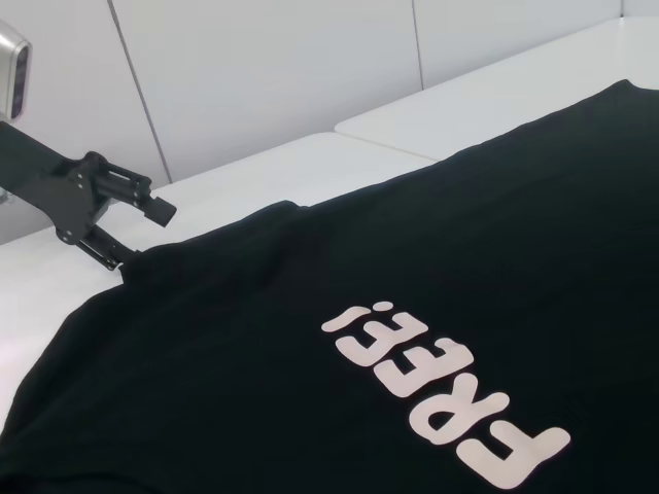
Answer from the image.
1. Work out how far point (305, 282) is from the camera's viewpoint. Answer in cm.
46.2
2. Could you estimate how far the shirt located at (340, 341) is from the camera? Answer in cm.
38.9
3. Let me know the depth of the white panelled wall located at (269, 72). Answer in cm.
82.5
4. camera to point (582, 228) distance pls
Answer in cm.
45.9
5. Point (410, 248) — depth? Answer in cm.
48.1
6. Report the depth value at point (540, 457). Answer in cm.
28.1
